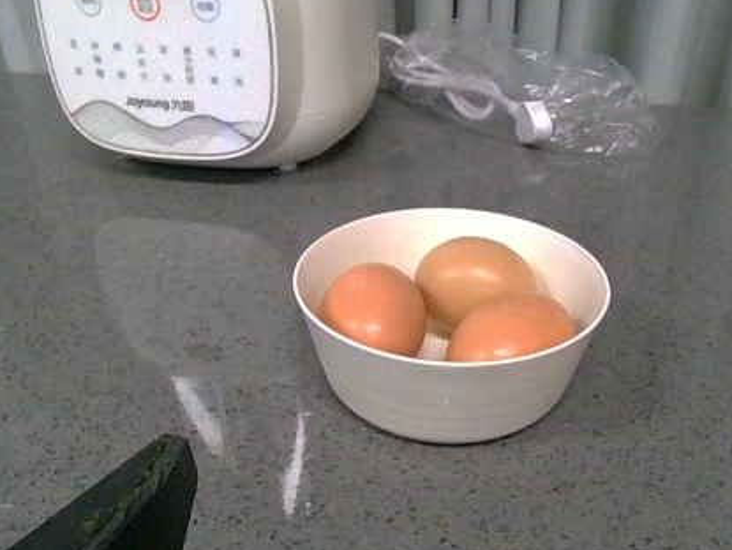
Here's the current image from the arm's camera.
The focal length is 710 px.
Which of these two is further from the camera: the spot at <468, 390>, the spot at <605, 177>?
The spot at <605, 177>.
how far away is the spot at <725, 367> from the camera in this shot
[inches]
11.2 inches.
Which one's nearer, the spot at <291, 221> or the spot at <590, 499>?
The spot at <590, 499>.
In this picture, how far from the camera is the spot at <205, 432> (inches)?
10.1 inches.
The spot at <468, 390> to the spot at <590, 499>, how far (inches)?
2.2 inches.
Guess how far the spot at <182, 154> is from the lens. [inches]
17.6 inches.
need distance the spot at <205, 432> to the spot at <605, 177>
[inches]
13.4 inches.
